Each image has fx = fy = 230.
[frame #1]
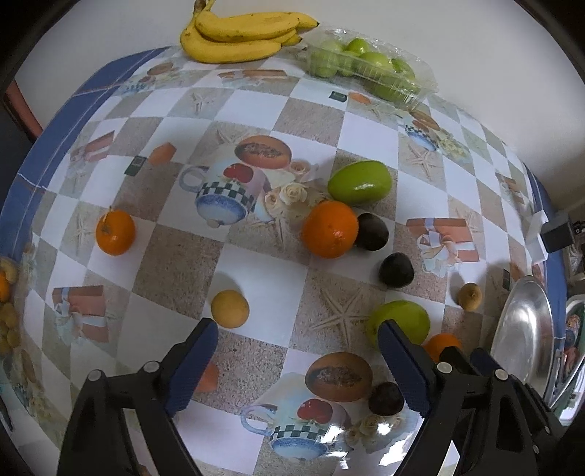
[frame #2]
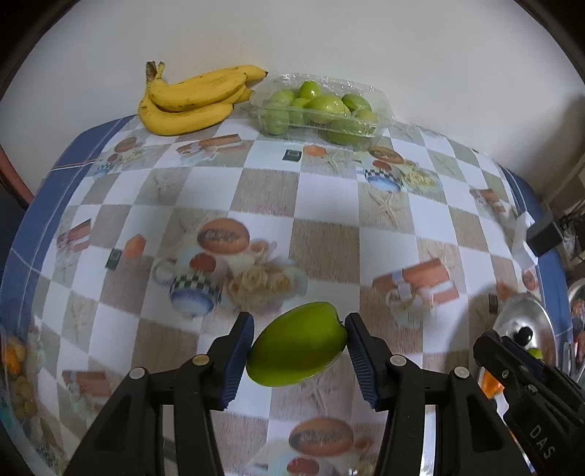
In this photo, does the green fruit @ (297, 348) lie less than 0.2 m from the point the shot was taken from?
Yes

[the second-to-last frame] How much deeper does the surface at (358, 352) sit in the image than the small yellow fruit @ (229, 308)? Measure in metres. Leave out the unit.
0.021

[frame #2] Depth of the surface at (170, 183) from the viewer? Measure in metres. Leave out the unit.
0.231

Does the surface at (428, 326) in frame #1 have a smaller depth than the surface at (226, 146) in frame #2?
Yes

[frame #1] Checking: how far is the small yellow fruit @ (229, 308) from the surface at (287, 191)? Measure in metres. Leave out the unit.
0.104

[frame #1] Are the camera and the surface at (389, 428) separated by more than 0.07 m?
Yes

